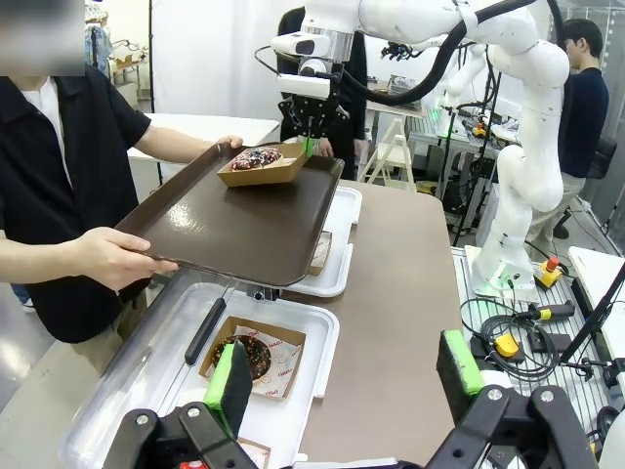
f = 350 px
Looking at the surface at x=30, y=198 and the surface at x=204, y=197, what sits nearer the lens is the surface at x=30, y=198.
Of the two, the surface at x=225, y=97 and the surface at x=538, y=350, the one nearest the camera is the surface at x=538, y=350.
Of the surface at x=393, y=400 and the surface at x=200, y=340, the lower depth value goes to the surface at x=200, y=340.
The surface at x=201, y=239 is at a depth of 50.0 cm.
